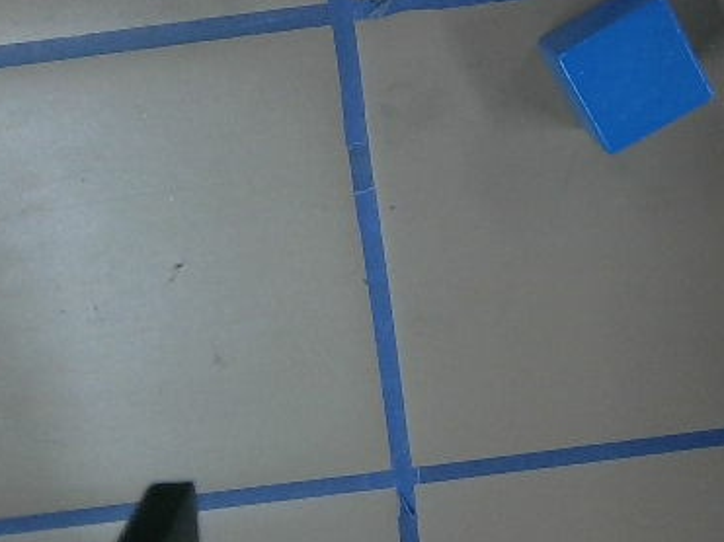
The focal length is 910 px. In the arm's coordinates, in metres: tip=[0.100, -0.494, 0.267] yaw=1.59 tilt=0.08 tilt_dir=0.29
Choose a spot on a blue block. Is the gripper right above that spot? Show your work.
Blue block: pixel (623, 61)
Spot straight below the gripper: (413, 183)
Gap right in the image ~ 0.083 m
Gap up in the image ~ 0.059 m
Image right, in the arm's axes = (cos(yaw), sin(yaw)) = (cos(1.59), sin(1.59)) = (-0.019, 1.000)
Image up, in the arm's axes = (-sin(yaw), cos(yaw)) = (-1.000, -0.019)
Move = gap right * image right + gap up * image up = 0.083 * (-0.019, 1.000) + 0.059 * (-1.000, -0.019) = (-0.061, 0.082) m
Goal = tip + move = (0.100, -0.494) + (-0.061, 0.082) = (0.039, -0.412) m
Distance to move = sqrt((-0.061)**2 + 0.082**2) = 0.102 m
Lined up (within 0.02 m)? 0.102 >= 0.02, so no
